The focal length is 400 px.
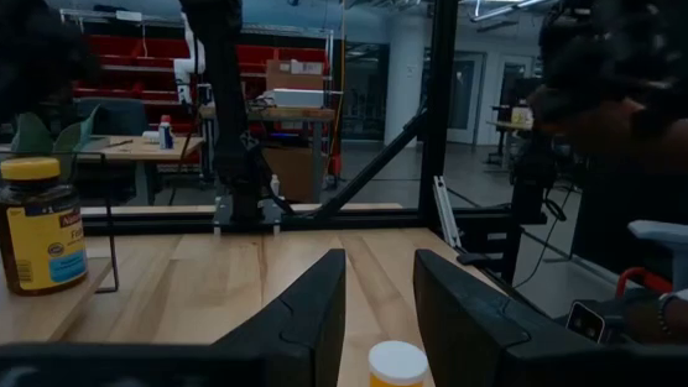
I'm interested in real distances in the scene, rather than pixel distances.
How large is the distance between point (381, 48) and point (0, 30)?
5.18 metres

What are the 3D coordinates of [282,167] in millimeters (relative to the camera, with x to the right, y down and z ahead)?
(-454, -192, 2996)

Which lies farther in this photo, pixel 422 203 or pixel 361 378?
pixel 422 203

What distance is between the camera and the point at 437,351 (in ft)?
0.28

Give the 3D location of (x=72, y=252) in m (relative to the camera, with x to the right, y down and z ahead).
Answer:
(-0.292, 0.064, 0.430)

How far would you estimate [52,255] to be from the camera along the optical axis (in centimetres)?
41.1

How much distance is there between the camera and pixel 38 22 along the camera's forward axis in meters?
0.31

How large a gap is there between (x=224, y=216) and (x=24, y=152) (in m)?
0.32

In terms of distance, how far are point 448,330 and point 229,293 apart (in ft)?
1.61

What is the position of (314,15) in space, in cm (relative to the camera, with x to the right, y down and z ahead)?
(-36.0, -221.3, 501.5)

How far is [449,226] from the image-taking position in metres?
0.74

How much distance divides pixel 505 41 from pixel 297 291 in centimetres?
566.0

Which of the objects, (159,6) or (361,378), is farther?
(159,6)

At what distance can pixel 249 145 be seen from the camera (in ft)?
2.32

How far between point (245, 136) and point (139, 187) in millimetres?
2524

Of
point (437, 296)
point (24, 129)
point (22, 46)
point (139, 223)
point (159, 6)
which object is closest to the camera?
point (437, 296)

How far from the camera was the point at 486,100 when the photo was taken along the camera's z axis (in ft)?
16.52

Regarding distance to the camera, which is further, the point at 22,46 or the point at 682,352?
the point at 22,46

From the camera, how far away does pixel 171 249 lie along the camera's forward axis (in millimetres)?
666

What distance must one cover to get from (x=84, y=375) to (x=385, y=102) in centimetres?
535.1

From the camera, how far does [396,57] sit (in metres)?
5.14

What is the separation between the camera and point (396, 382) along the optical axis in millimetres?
274

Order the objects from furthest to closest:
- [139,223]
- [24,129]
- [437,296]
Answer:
[139,223]
[24,129]
[437,296]
